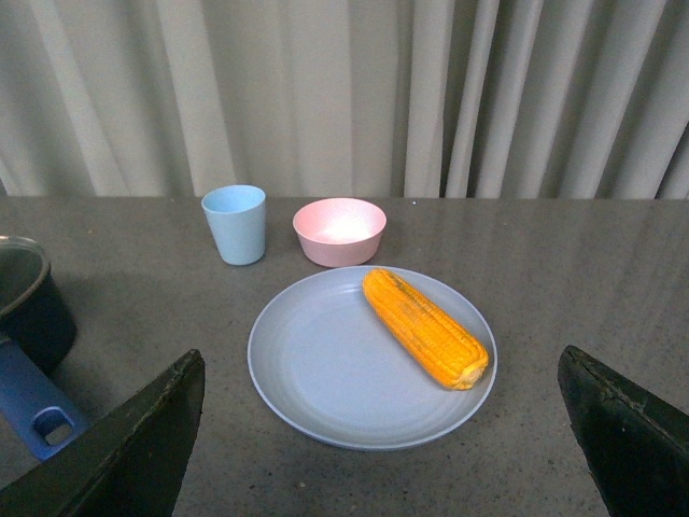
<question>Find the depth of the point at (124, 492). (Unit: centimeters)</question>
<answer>6.9 cm</answer>
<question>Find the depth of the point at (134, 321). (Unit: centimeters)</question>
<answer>46.3 cm</answer>
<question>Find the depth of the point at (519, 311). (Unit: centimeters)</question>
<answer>47.2 cm</answer>
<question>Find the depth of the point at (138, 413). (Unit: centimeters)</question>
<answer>7.5 cm</answer>
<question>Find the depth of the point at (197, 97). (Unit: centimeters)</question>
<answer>61.3 cm</answer>
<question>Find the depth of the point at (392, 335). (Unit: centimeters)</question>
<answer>43.3 cm</answer>
